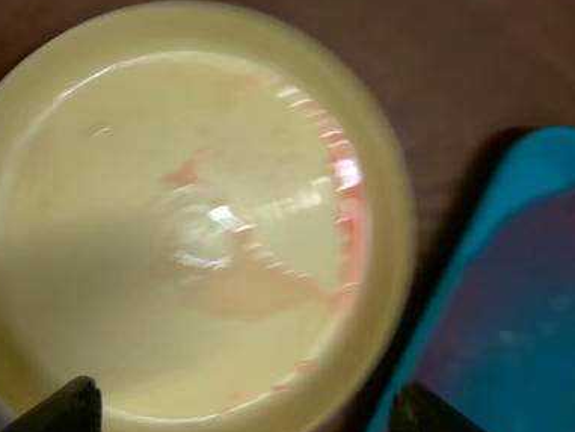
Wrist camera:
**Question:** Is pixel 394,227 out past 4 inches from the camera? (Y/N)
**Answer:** Y.

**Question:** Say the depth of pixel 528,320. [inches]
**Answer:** Approximately 11.5 inches.

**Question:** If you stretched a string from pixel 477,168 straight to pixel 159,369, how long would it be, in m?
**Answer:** Approximately 0.196 metres.

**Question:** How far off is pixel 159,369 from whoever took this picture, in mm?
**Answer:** Approximately 203 millimetres.

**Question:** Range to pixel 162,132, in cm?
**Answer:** Approximately 20.1 centimetres.

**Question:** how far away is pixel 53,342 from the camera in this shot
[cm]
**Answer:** Approximately 18.6 centimetres.

